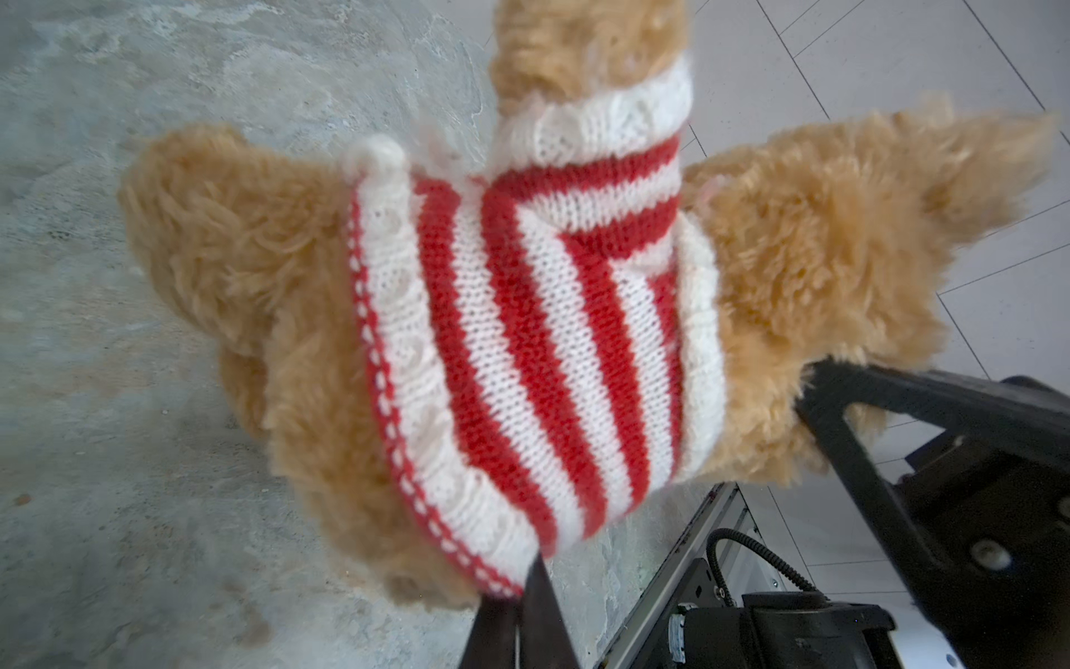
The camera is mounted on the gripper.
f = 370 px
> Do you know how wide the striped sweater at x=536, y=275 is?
Something like 7.3 cm.
